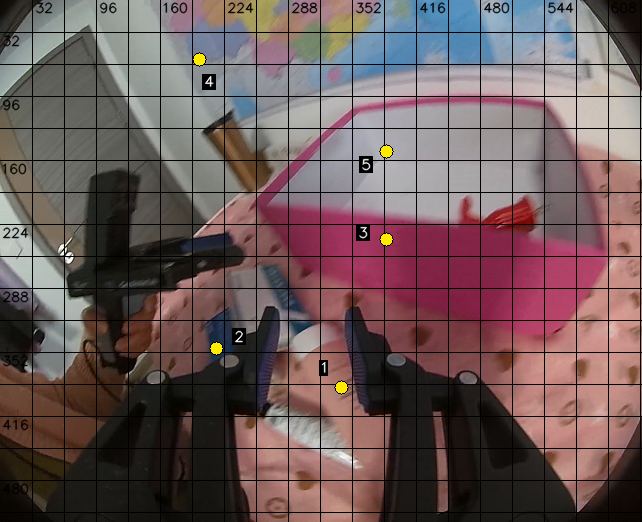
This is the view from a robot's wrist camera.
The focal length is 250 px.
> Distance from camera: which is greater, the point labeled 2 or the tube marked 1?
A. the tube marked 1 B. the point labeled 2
B
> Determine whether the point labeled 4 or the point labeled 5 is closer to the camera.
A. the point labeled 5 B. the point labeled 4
A
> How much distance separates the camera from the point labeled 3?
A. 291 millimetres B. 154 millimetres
B
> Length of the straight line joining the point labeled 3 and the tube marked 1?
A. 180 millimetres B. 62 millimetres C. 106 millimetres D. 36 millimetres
C
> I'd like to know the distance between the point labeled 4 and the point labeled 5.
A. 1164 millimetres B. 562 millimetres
B
